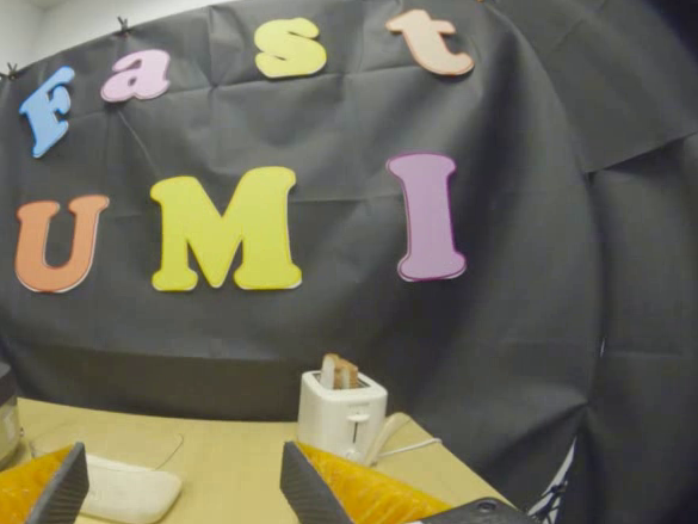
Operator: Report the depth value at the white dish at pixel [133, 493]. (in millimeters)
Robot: 374 millimetres.
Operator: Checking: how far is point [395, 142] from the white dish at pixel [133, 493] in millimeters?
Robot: 928 millimetres.
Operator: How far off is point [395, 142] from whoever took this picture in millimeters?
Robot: 901 millimetres.
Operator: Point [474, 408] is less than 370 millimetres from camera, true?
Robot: No.
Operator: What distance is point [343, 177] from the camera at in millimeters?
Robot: 883 millimetres.
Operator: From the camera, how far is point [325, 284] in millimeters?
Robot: 836 millimetres.
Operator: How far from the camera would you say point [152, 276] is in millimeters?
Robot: 842 millimetres.
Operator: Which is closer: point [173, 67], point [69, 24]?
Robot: Point [173, 67].
